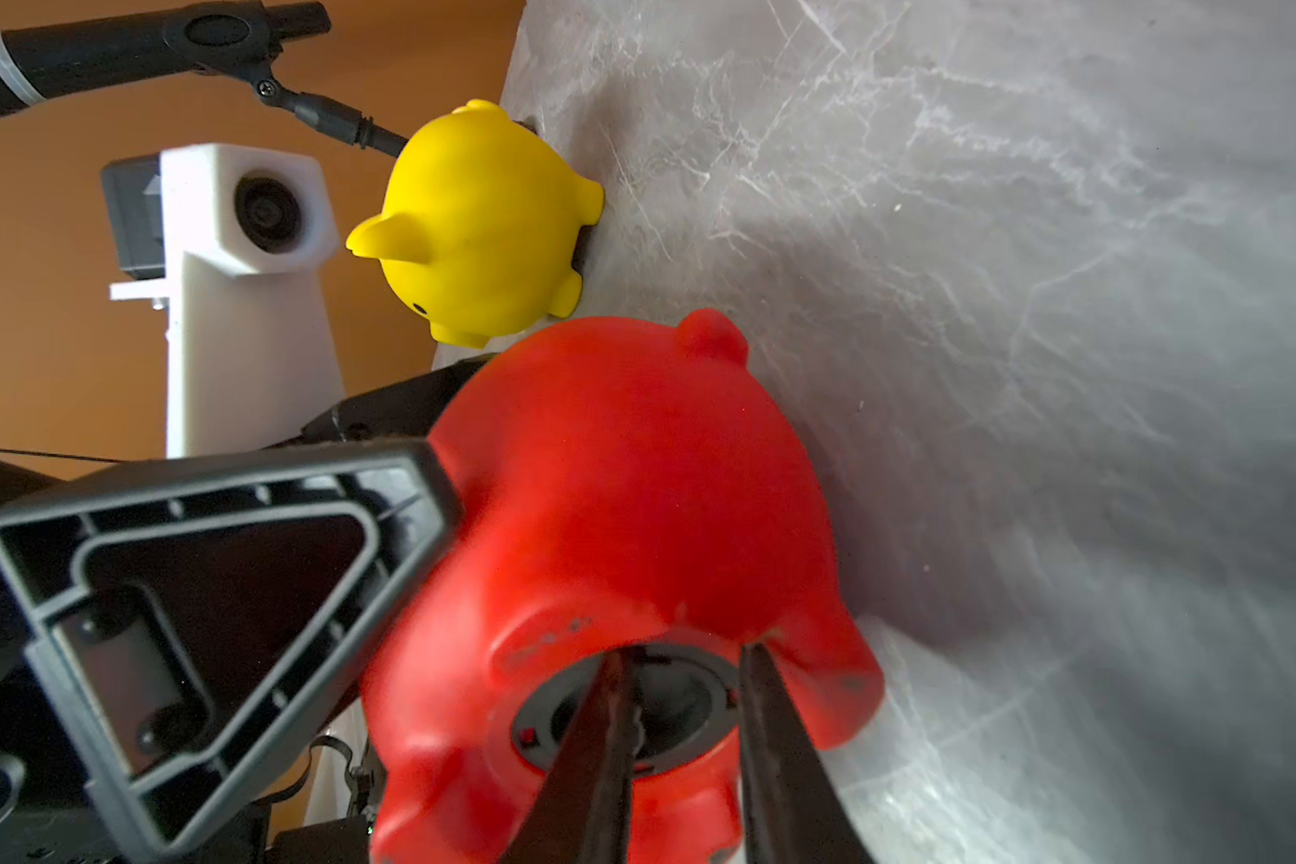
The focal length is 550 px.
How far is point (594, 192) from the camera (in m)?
0.31
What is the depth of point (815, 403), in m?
0.16
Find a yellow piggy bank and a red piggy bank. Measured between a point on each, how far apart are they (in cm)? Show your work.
Yellow piggy bank: pixel (471, 236), depth: about 26.5 cm
Red piggy bank: pixel (646, 528), depth: about 8.8 cm
Gap across the image: about 12.6 cm
Depth gap = 26.5 - 8.8 = 17.7 cm
Distance = sqrt(gap across the image^2 + depth gap^2) = sqrt(12.6^2 + 17.7^2) = 21.7 cm
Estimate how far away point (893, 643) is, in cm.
12.9
